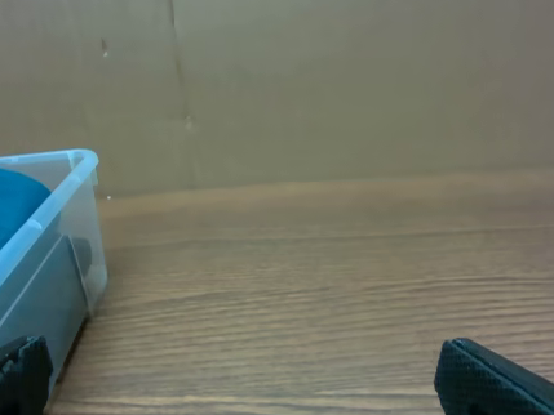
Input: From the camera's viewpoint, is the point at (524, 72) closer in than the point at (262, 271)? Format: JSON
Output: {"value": false}
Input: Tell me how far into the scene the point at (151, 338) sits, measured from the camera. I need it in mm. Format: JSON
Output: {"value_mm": 356}
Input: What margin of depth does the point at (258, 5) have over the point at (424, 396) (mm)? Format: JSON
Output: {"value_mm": 252}
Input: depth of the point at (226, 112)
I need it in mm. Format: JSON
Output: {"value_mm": 602}
